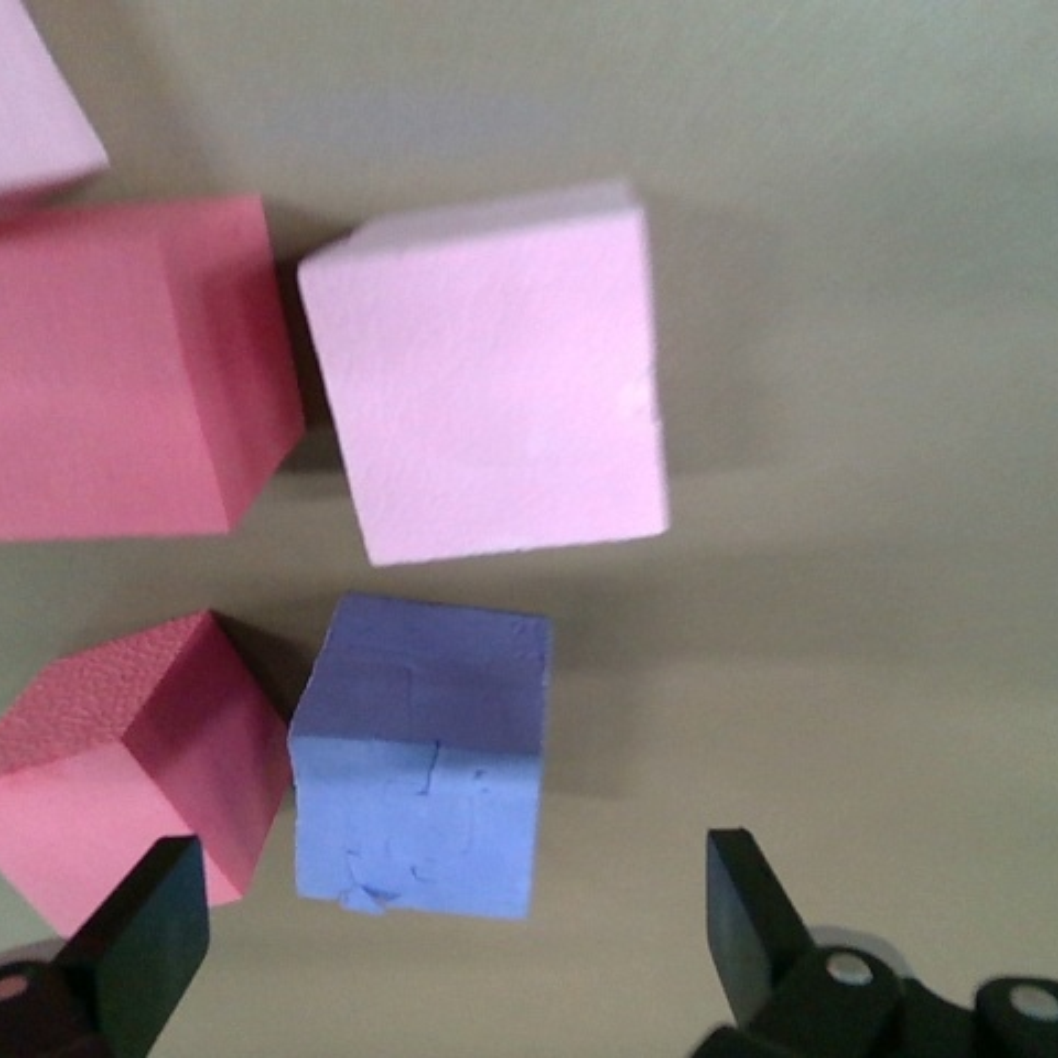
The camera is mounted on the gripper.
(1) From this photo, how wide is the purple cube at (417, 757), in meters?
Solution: It measures about 0.060 meters.
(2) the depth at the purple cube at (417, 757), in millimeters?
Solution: Its depth is about 200 millimeters.
